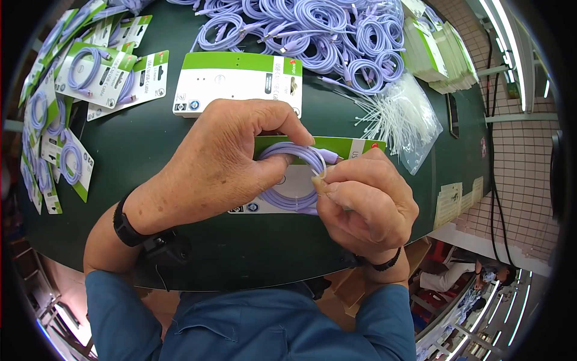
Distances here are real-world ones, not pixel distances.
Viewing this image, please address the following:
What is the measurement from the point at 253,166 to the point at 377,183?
0.091 metres

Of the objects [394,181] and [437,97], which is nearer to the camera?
[394,181]

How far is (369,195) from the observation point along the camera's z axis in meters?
0.108

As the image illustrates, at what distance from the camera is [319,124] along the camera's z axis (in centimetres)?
30.0

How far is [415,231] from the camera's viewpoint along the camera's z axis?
0.395m

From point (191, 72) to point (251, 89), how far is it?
9.4 centimetres

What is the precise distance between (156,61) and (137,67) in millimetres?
41

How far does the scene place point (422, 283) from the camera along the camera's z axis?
1311 millimetres

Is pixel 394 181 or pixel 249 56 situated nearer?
pixel 394 181

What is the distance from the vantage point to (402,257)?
0.887 feet

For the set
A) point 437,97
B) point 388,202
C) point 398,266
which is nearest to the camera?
point 388,202

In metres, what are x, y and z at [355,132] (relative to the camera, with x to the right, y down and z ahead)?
(0.132, -0.083, 0.312)

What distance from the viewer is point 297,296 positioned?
0.991 ft

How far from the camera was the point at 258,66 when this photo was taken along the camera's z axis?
0.748 ft

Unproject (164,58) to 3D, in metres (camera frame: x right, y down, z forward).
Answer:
(-0.206, -0.209, 0.222)

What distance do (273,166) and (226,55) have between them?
197 millimetres

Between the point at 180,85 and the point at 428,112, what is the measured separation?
51.7cm

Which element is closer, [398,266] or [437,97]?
[398,266]

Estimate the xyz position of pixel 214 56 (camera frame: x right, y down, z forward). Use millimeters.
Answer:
(-99, -176, 211)

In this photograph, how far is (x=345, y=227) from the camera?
15.2 cm

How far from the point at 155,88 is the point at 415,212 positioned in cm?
38.0

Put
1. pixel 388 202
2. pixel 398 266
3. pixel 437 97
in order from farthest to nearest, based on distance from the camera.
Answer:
1. pixel 437 97
2. pixel 398 266
3. pixel 388 202

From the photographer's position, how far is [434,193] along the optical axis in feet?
1.268
